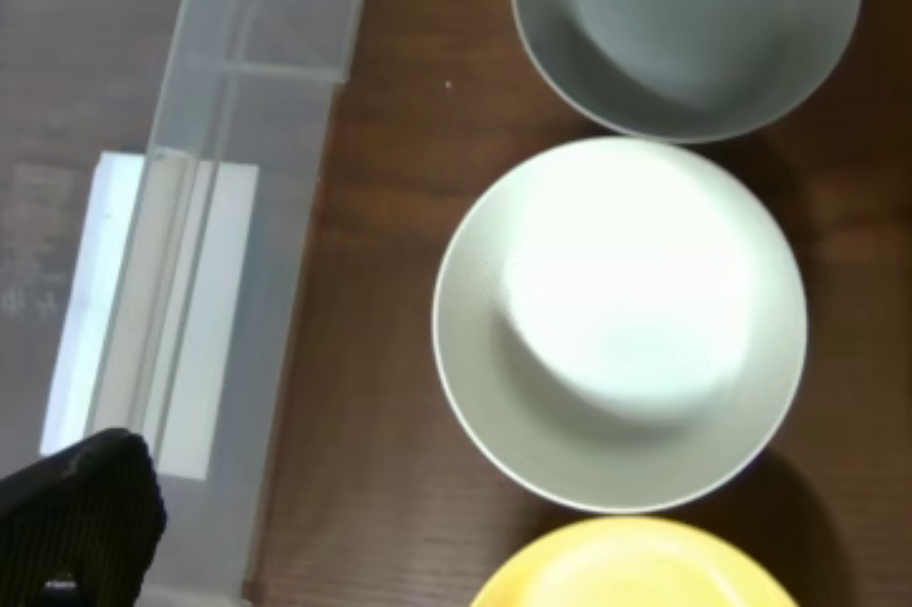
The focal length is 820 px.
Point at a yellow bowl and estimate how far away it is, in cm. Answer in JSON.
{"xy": [631, 590], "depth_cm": 28.6}
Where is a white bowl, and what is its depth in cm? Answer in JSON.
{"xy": [621, 300], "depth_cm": 30.5}
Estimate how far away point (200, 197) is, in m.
0.203
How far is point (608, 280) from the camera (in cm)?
30.6
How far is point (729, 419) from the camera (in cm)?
27.2
